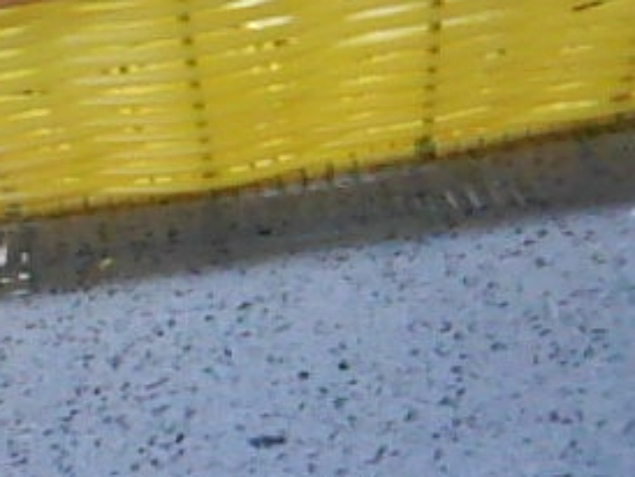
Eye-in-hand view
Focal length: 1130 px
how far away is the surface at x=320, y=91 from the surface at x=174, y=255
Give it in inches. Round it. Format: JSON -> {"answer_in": 2}
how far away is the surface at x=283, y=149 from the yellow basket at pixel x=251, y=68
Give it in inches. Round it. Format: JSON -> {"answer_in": 1}
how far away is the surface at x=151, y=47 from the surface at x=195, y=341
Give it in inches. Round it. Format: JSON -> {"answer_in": 2}
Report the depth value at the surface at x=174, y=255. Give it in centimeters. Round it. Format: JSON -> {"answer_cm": 24}
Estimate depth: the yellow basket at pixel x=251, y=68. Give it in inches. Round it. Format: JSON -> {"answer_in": 9}
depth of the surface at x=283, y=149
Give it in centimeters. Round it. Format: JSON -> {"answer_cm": 24}
